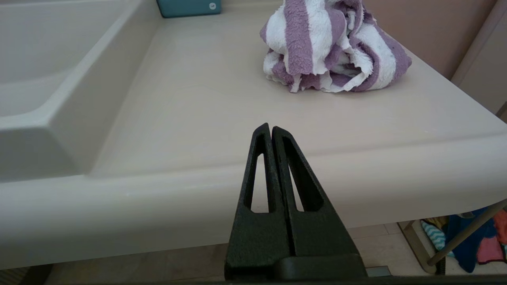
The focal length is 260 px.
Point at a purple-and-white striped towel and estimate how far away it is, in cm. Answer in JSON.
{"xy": [333, 54], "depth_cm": 24.3}
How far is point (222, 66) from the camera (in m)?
0.314
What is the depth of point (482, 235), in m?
0.874
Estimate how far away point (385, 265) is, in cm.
86.2
